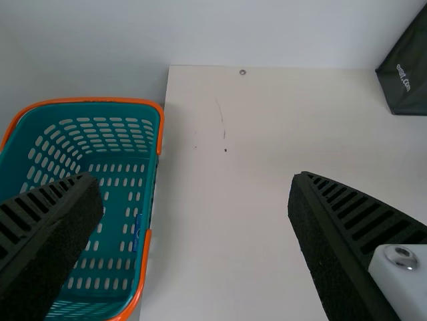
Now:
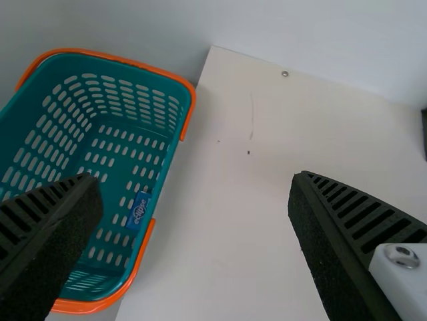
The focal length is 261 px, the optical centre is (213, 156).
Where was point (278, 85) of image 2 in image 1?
[239, 84]
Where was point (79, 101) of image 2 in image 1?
[62, 147]
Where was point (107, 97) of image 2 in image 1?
[87, 137]
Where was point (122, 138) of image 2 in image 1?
[111, 171]
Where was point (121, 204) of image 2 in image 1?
[124, 232]
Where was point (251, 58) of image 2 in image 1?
[208, 67]
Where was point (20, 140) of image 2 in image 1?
[15, 193]
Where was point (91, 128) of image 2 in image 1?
[80, 170]
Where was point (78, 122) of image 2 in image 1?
[66, 166]
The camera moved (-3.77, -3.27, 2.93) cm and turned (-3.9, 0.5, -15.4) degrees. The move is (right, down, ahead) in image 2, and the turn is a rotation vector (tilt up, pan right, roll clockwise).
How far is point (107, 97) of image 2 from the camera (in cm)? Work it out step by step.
Match in image 1: (87, 137)
Lens distortion: small
Corrected for the turn = (87, 137) rotated by (3.9, -0.5, 15.4) degrees = (95, 85)
Parallax in x = 95 − 107 = -12 px
Pixels from centre = 95 − 213 = -118 px
Depth = (focal length × move right − pixels from centre × move ahead) ÷ parallax = (261 × (-3.77) − (-118) × 2.93) ÷ (-12) = (-983.97 − (-345.74)) ÷ (-12) = -638.23 ÷ (-12) = 53.2 cm
